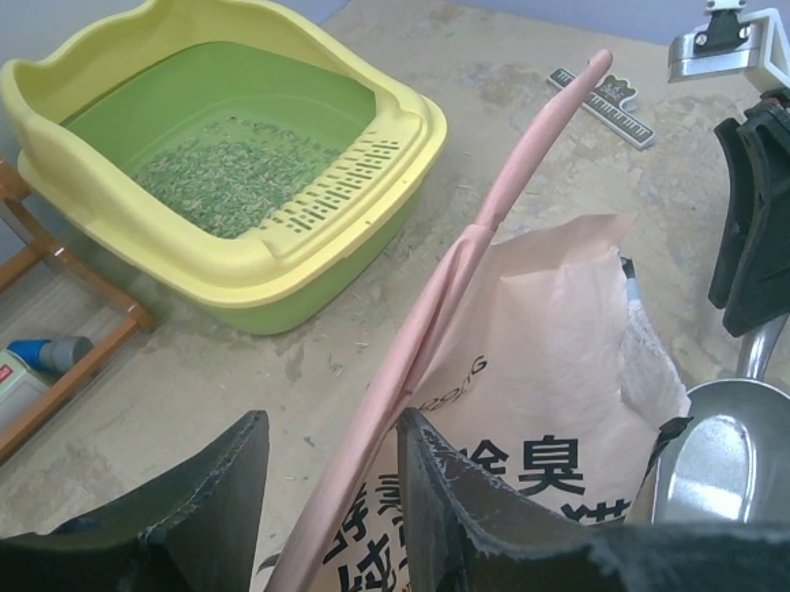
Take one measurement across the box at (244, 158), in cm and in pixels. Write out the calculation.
Real size ≈ 34.7 cm
Endpoints: (65, 43), (382, 248)
Size in the image = √((382 - 65)² + (248 - 43)²) = 378 px
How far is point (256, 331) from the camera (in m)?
0.437
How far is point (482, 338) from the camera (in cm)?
16.4
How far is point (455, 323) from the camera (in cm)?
14.3
